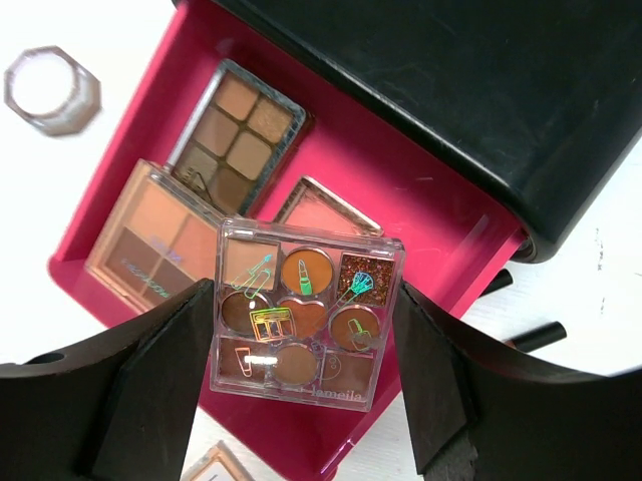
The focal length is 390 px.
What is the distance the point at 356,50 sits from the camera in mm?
134

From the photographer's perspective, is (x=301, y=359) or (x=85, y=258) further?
(x=85, y=258)

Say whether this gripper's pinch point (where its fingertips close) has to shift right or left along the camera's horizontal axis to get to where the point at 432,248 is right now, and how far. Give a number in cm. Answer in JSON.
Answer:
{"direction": "right", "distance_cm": 5.6}

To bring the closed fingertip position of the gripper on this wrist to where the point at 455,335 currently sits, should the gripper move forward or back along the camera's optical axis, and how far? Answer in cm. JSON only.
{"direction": "back", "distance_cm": 5.6}

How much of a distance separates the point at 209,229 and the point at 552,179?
0.469 feet

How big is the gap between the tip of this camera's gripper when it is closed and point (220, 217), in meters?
0.063

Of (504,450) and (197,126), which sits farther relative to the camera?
(197,126)

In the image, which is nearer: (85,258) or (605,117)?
(605,117)

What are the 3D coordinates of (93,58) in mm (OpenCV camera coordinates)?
(-202, -167, 346)

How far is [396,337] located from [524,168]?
0.228 ft

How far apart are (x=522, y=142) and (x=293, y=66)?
9.7cm

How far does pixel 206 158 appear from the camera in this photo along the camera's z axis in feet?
0.642

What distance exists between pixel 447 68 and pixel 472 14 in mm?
21

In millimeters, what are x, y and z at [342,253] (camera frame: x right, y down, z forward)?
(7, 2, 131)

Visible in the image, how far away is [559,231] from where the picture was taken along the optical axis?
0.135m

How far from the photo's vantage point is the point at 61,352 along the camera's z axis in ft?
0.265

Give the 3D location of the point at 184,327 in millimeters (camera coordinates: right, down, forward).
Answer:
(-38, 22, 108)

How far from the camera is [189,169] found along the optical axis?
197 mm

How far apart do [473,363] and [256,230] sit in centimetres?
8.1

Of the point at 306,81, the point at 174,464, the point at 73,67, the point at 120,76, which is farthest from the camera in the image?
the point at 120,76

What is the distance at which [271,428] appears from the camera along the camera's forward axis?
0.180 meters

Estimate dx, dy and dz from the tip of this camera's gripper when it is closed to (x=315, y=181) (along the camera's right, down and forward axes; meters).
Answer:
(0.004, -0.047, 0.034)

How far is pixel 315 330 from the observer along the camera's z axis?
0.139 m

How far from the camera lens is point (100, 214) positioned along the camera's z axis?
0.642 feet

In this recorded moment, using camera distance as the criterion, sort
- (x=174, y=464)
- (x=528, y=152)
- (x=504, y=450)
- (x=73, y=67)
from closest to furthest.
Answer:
(x=504, y=450) < (x=174, y=464) < (x=528, y=152) < (x=73, y=67)

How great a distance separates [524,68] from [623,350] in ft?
0.856

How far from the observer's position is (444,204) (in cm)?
17.2
